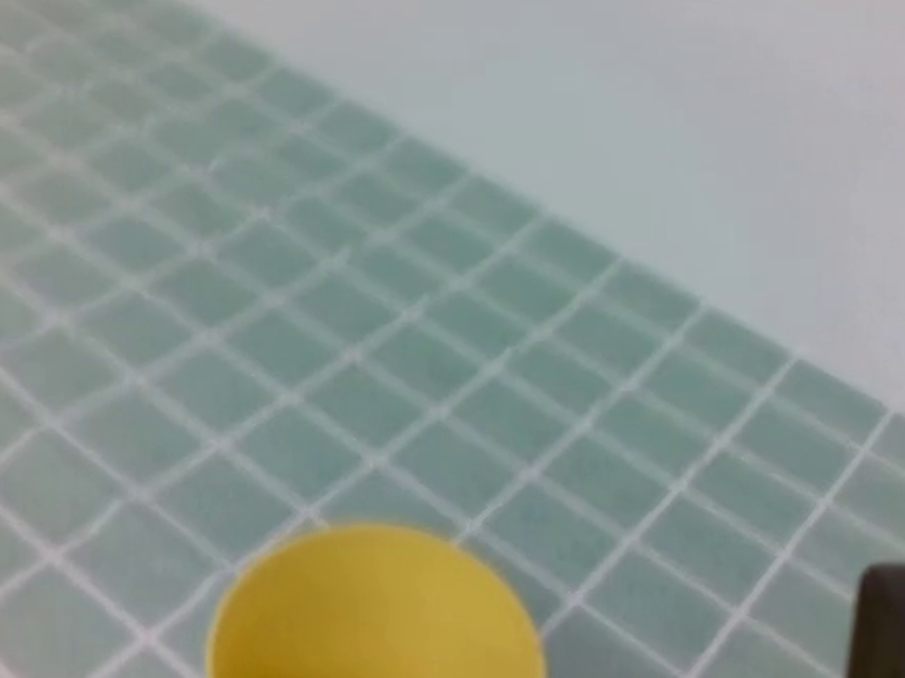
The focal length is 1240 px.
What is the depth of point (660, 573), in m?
0.474
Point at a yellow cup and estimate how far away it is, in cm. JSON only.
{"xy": [377, 662], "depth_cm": 31.7}
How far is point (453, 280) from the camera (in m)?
0.592
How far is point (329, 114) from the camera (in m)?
0.686
